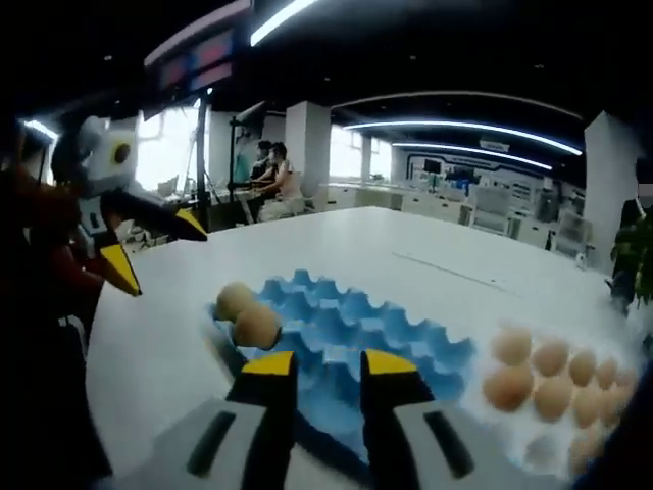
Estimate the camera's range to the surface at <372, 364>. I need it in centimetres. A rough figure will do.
9 centimetres
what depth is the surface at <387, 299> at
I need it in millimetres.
283 millimetres
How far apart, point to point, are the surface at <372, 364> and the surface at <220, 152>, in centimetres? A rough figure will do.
493 centimetres
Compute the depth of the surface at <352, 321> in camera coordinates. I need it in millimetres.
192 millimetres
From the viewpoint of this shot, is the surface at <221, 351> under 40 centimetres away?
yes
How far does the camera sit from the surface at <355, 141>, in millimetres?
5381 millimetres
